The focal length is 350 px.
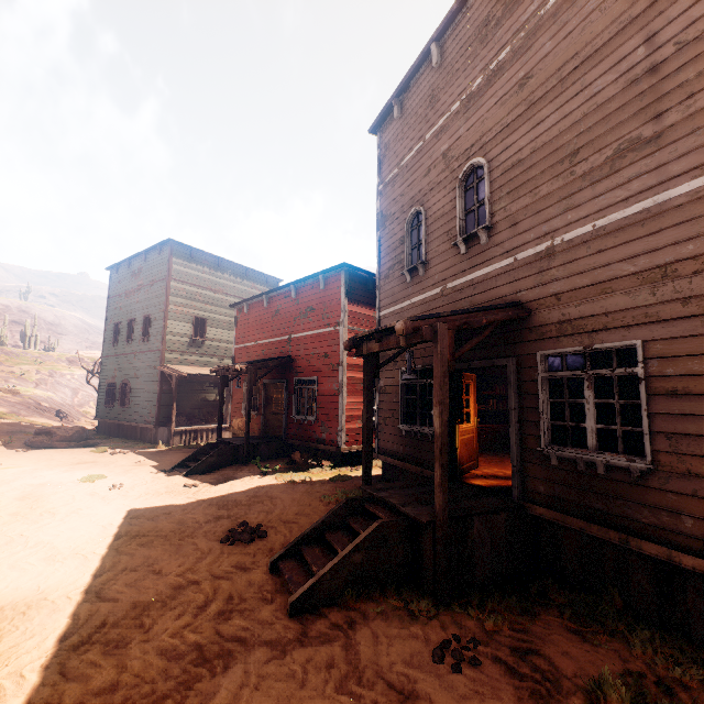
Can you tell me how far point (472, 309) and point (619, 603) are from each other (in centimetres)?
413

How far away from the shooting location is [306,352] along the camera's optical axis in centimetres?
1327

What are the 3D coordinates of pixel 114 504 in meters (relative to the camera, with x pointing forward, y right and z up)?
(8.34, -5.61, -3.61)

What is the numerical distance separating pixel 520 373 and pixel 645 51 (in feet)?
14.7

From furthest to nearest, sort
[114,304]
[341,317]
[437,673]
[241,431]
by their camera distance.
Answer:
[114,304] > [241,431] > [341,317] > [437,673]

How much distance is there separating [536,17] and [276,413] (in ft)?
46.0

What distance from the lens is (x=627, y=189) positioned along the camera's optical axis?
14.9 ft

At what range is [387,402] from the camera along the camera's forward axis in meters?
9.67

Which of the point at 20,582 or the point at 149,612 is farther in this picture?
the point at 20,582

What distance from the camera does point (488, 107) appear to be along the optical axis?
6.86 meters

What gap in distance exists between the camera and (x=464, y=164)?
292 inches

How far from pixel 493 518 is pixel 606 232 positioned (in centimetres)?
427

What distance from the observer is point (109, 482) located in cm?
1030

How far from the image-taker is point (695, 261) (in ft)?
12.7

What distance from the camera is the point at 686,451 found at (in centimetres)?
382

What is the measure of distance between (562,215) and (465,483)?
15.9ft

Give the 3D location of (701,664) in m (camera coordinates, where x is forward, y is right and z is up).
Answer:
(3.47, 3.44, -3.08)

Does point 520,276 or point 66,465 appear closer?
point 520,276

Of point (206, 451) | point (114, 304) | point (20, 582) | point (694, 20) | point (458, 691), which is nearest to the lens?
point (458, 691)

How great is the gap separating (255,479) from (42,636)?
6.20m

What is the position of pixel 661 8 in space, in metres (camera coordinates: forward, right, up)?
(4.30, 3.78, 4.20)

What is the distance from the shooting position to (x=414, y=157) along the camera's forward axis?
9.23 metres

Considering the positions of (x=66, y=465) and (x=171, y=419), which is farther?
(x=171, y=419)
